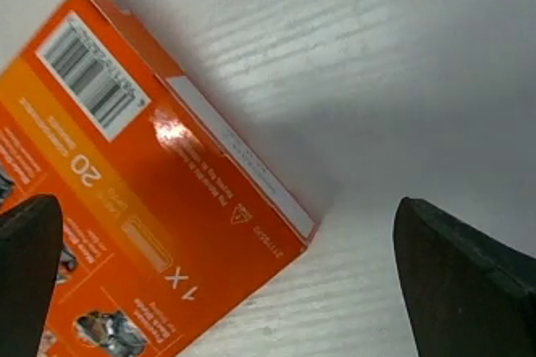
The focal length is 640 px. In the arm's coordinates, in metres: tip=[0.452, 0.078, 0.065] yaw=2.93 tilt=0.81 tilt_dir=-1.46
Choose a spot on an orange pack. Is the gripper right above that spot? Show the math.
Orange pack: pixel (183, 225)
Where the gripper would land: (245, 178)
Offset right in the image: about -0.018 m
Offset up in the image: about -0.014 m
Image right, in the arm's axes = (cos(yaw), sin(yaw)) = (cos(2.93), sin(2.93)) = (-0.978, 0.210)
Image up, in the arm's axes = (-sin(yaw), cos(yaw)) = (-0.210, -0.978)
Move = offset right * image right + offset up * image up = -0.018 * (-0.978, 0.210) + (-0.014) * (-0.210, -0.978) = (0.021, 0.010) m
New position = tip + move = (0.452, 0.078) + (0.021, 0.010) = (0.473, 0.088) m
Distance to move = sqrt(0.021^2 + 0.010^2) = 0.023 m
Lined up (within 0.02 m)? 0.023 >= 0.02, so no
